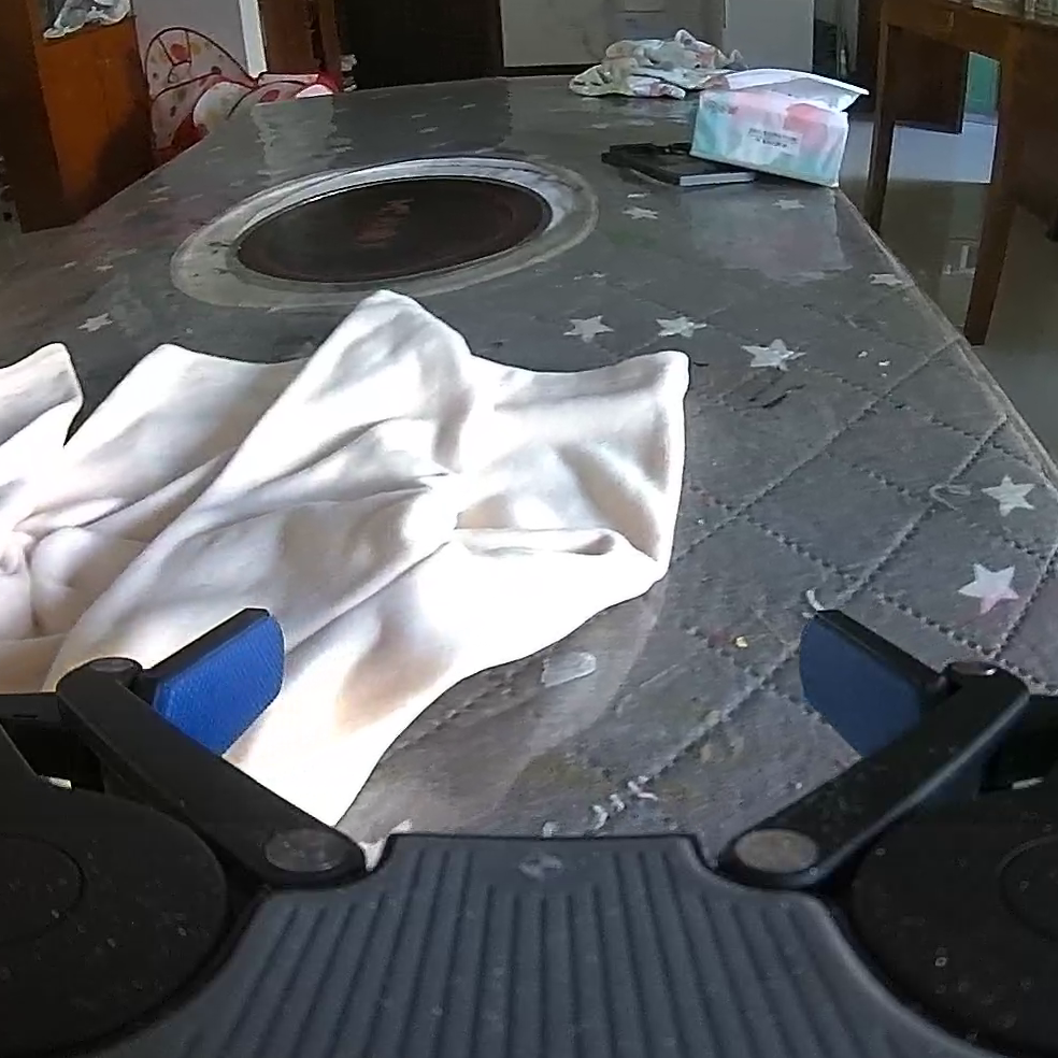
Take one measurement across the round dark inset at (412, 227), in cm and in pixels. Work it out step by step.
Real span: about 23.0 cm
Edge pixels: (236, 248), (550, 211)
Span in pixels = sqrt((550 - 236)^2 + (248 - 211)^2) = 316 px
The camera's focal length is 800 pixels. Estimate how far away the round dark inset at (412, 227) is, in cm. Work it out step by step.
Distance = focal length * real span / span in pixels = 800 * 23.0 / 316 = 58.2 cm
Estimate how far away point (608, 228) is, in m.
0.517
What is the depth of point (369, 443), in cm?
28.3
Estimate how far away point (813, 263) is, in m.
0.458
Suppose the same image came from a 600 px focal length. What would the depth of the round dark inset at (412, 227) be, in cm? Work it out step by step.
Distance = focal length * real span / span in pixels = 600 * 23.0 / 316 = 43.7 cm
